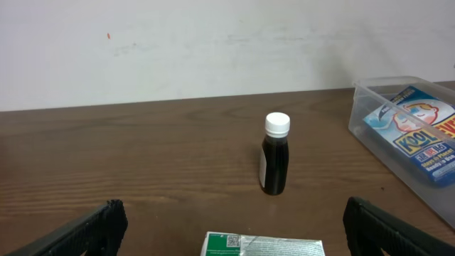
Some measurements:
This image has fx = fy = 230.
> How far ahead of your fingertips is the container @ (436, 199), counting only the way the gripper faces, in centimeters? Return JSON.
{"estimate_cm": 14.4}
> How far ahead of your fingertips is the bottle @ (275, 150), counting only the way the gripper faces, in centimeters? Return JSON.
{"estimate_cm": 17.7}
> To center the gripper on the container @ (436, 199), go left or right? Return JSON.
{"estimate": "right"}
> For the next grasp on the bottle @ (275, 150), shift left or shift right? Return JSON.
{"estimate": "right"}
